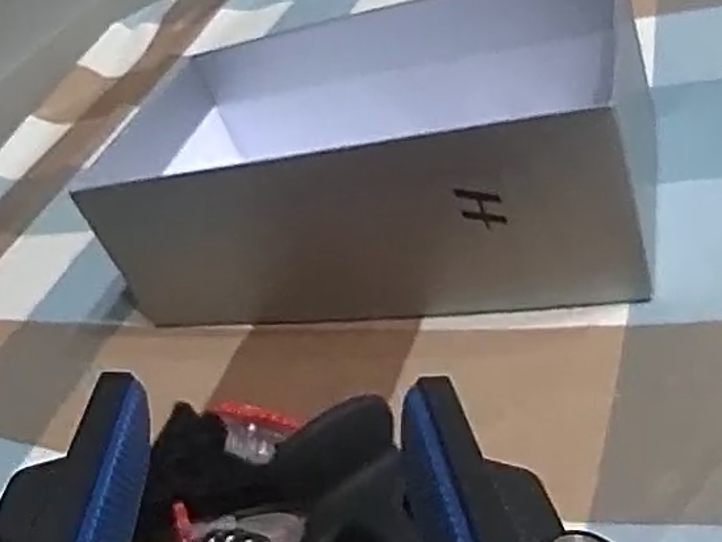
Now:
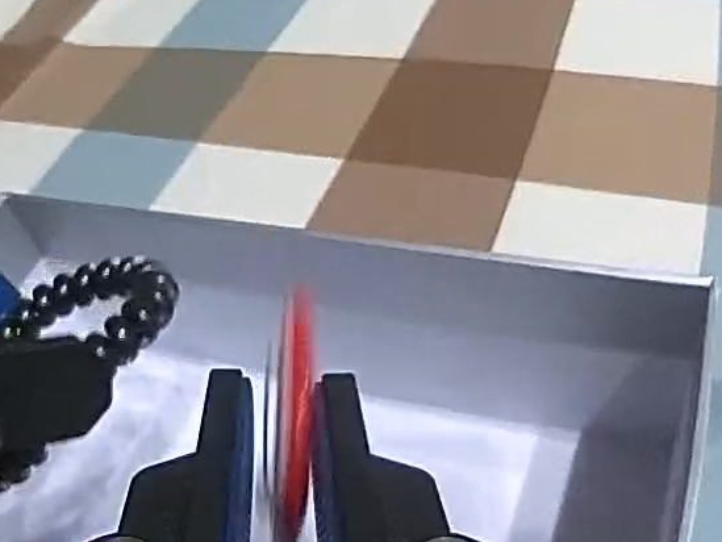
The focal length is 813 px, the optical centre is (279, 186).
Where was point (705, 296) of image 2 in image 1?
out of view
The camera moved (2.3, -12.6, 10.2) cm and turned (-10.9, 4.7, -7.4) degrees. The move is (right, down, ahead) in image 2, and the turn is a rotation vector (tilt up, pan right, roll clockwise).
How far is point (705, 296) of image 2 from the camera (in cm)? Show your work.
Same point in image 1: out of view, so can't triangulate
Depth: about 13.6 cm
